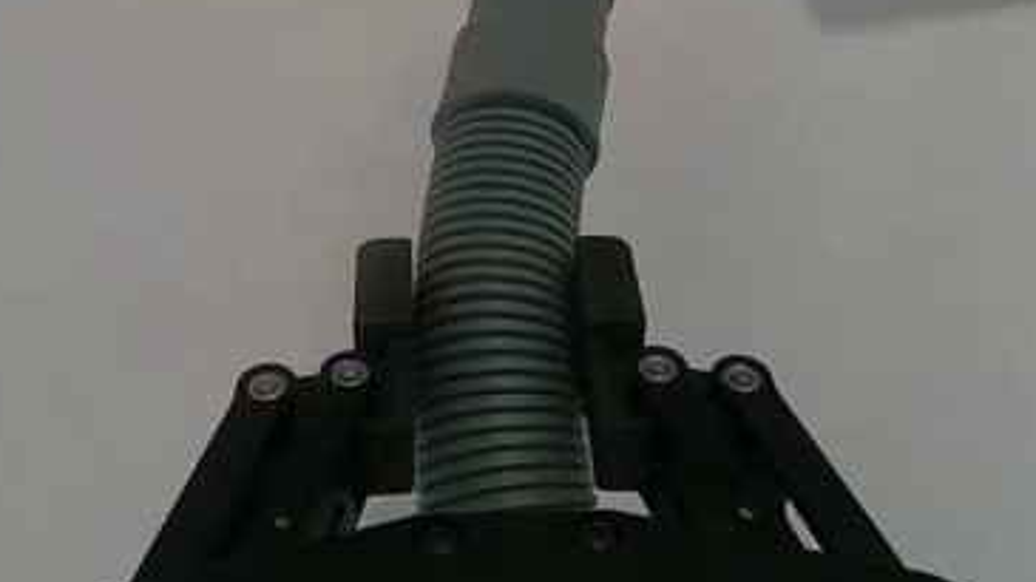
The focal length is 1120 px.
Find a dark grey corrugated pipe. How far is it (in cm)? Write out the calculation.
Location: (500, 319)
Edge pixels: (422, 219), (578, 224)
Size in the image = sqrt((578 - 422)^2 + (224 - 219)^2) = 156 px
True size: about 2.2 cm
Distance from the camera = focal length * true size / size in the image = 1120 * 2.2 / 156 = 15.8 cm
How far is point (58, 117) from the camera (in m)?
0.34
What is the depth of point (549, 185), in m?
0.16
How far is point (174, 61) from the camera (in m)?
0.33
